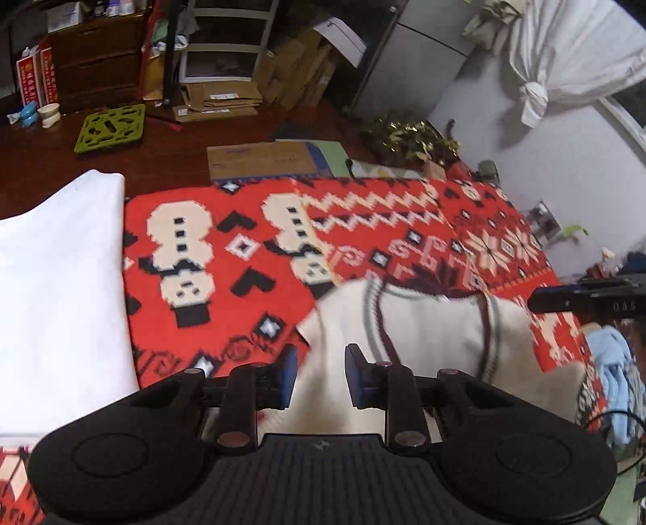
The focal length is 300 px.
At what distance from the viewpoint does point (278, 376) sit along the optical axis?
0.102 metres

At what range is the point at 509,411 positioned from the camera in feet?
0.211

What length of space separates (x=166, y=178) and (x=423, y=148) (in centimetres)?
123.1

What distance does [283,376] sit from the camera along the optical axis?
0.103 m

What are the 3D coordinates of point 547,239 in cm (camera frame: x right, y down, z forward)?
(104.5, -19.9, 111.4)

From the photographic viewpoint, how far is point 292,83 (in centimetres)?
124.6

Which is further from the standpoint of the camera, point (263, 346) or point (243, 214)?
point (243, 214)

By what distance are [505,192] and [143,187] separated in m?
1.613

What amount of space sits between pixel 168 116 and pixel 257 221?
117.2 cm

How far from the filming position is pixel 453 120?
1478mm

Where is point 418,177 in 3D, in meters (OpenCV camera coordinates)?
(0.453, -0.499, 1.330)

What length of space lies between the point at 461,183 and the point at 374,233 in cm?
27.7

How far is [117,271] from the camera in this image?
21.2cm

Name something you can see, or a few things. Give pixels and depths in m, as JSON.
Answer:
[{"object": "cream sweater", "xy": [428, 335], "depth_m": 0.305}, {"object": "red patterned blanket", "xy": [250, 258], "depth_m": 0.291}]

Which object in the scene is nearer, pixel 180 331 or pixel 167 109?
pixel 180 331

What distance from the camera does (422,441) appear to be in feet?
0.199

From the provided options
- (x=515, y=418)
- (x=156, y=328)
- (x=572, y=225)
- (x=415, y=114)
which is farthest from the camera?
(x=415, y=114)

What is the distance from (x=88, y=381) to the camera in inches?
6.12
